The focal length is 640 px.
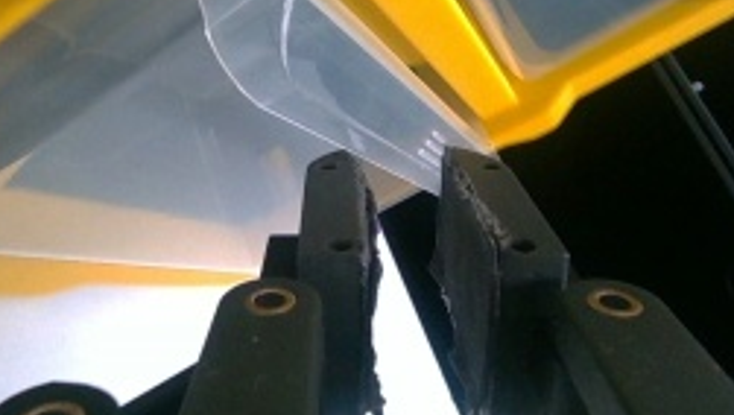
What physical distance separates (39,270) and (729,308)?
1.04 m

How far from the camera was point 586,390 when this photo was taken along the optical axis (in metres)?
0.07

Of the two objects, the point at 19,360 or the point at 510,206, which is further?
the point at 19,360

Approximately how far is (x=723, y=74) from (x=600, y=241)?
1.086 feet

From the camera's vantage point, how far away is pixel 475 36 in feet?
0.47

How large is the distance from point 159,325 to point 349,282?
125mm

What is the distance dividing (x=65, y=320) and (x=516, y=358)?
123 millimetres

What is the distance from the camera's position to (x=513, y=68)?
0.563 ft

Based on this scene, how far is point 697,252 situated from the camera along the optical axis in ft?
3.21

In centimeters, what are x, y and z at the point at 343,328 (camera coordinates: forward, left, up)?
(7.8, 0.3, -1.5)

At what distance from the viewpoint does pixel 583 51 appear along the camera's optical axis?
6.77 inches

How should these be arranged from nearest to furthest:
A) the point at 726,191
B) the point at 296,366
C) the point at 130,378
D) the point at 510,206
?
the point at 296,366 < the point at 510,206 < the point at 130,378 < the point at 726,191

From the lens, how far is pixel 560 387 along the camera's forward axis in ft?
0.25

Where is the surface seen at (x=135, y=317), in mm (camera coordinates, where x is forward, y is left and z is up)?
(180, 66, -31)

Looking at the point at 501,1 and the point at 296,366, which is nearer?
the point at 296,366

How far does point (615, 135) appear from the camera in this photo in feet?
3.27

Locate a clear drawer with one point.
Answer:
(168, 89)

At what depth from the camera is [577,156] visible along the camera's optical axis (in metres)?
1.01
